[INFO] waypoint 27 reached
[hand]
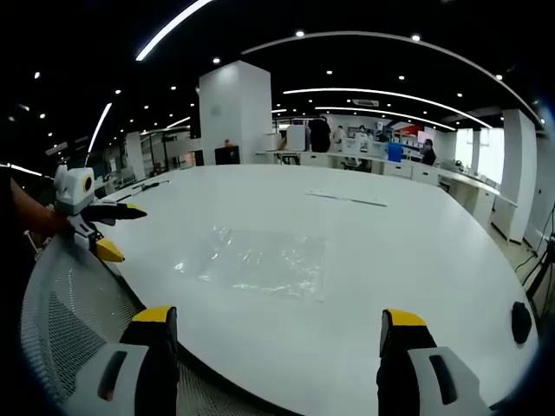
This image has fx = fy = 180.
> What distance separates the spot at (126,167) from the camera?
The distance between the lens and the spot at (126,167) is 382.8 centimetres.
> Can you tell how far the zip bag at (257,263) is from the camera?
The depth of the zip bag at (257,263) is 30.6 centimetres.
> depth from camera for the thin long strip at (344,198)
The depth of the thin long strip at (344,198) is 58.9 centimetres.
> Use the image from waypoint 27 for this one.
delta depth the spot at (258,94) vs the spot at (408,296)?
The difference in camera distance, the spot at (258,94) minus the spot at (408,296), is 260.4 centimetres.
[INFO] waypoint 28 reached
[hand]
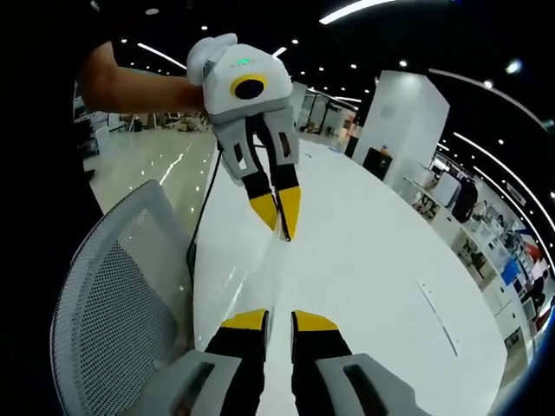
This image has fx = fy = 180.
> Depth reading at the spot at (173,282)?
The z-distance from the camera to the spot at (173,282) is 27.1 centimetres.
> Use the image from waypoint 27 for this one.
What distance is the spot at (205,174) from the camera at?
From where the picture was taken, the spot at (205,174) is about 116.9 centimetres away.
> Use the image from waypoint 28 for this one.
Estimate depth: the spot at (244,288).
The spot at (244,288) is at a depth of 30.7 centimetres.
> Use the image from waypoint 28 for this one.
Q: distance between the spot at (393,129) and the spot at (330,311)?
The estimated distance from the spot at (330,311) to the spot at (393,129) is 297.0 centimetres.
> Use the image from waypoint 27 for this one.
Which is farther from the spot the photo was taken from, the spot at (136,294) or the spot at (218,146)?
Of the spot at (136,294) and the spot at (218,146), the one farther from the camera is the spot at (218,146).
